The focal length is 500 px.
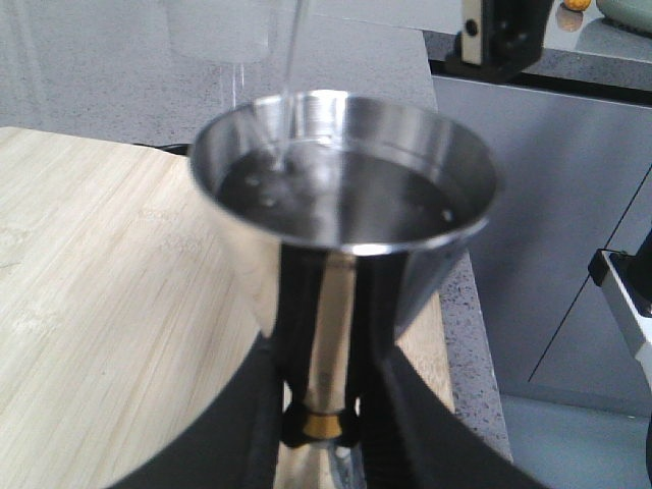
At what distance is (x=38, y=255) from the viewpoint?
0.780 ft

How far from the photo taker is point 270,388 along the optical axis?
0.282 feet

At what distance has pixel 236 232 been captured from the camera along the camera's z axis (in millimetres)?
72

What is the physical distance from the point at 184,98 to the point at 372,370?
396 millimetres

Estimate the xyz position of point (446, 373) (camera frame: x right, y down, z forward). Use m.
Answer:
(0.050, 0.062, 0.208)

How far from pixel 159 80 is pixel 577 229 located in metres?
0.727

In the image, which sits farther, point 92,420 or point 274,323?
point 92,420

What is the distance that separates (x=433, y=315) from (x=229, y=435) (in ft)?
0.570

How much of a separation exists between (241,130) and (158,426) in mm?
124

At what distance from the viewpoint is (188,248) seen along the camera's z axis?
0.253 m

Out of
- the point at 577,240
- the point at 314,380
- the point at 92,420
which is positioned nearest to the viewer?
the point at 314,380

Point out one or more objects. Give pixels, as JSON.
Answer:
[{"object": "beaker", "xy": [229, 32]}]

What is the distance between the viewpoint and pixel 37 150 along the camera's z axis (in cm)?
31.0

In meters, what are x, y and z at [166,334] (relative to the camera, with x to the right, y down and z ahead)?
(-0.066, 0.046, 0.208)

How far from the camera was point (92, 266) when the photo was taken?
236 millimetres

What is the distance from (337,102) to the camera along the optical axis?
0.355ft

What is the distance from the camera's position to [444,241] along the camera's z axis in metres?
0.072

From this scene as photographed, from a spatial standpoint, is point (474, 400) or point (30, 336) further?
point (474, 400)
